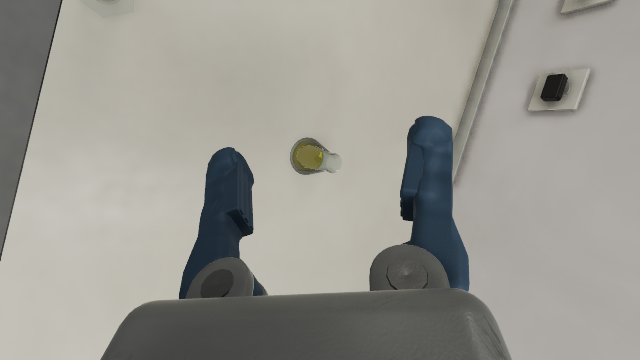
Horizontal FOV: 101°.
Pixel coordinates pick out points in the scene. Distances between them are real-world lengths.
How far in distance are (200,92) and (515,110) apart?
2.223ft

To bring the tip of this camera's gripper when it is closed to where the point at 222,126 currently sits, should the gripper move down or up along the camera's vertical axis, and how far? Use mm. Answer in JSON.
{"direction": "up", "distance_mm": 73}

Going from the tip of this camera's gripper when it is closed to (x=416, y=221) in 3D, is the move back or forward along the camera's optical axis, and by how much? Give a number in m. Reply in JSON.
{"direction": "back", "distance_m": 0.046}

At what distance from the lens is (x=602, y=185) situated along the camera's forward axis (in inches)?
18.60

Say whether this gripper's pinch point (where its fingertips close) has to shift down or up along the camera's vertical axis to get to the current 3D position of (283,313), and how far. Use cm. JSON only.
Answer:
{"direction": "down", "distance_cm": 3.7}

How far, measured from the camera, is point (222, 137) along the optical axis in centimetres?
42.7

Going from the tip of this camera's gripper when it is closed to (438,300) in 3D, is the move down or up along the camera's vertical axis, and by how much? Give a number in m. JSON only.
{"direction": "down", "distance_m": 0.033}

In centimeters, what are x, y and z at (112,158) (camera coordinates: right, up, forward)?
(-28.5, 3.0, 36.2)

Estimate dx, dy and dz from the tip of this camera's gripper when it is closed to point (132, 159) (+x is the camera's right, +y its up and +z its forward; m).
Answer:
(-0.268, 0.016, 0.251)

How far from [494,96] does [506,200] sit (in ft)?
0.881

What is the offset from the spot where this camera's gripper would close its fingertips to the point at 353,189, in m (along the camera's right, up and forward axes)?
(0.072, -0.034, 0.459)

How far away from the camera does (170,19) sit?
1.194 feet

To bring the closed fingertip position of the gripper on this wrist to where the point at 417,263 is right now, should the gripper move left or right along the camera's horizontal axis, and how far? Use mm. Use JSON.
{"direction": "right", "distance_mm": 22}

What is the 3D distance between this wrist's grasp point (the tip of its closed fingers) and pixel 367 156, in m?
0.473

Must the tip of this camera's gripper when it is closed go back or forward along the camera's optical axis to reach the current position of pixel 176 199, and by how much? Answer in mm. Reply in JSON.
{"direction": "forward", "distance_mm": 289}

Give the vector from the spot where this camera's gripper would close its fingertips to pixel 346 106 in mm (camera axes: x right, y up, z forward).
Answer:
(51, 135, 408)

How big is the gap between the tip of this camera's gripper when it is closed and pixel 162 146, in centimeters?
35.6

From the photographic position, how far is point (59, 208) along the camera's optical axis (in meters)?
0.345

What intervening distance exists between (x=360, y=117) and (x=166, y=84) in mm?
352

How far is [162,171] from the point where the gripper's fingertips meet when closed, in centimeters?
36.2
